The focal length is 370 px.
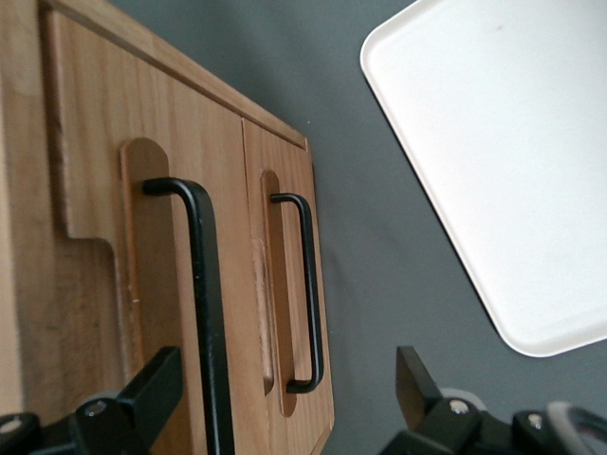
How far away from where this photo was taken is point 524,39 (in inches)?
14.09

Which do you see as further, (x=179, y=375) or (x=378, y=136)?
(x=378, y=136)

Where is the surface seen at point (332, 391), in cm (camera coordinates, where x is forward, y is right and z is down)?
(44.4, 3.0, 20.0)

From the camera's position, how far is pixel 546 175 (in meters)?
0.36

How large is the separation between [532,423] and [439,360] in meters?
0.34

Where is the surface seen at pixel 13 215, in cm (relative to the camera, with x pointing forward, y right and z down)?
(12.1, -9.9, -0.4)

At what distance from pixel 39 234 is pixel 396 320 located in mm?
361

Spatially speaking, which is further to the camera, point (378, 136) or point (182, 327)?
point (378, 136)

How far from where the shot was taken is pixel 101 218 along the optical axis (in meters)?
0.15

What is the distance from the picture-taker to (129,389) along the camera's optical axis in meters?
0.11

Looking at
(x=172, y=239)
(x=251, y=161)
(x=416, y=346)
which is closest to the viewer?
(x=172, y=239)

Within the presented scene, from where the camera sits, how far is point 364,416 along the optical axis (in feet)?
1.41

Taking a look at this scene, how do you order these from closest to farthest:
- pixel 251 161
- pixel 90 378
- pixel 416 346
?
pixel 90 378 → pixel 251 161 → pixel 416 346

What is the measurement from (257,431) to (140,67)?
0.24 m

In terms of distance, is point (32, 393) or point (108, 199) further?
point (108, 199)

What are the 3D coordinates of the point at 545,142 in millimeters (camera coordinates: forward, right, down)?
(356, 234, -84)

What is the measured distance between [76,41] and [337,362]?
400mm

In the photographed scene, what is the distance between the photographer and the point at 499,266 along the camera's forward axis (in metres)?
0.37

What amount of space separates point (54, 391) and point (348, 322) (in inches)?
13.34

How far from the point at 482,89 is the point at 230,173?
0.28 meters

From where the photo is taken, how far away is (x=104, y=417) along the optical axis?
94mm

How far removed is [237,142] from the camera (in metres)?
0.27

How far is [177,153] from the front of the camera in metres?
0.20
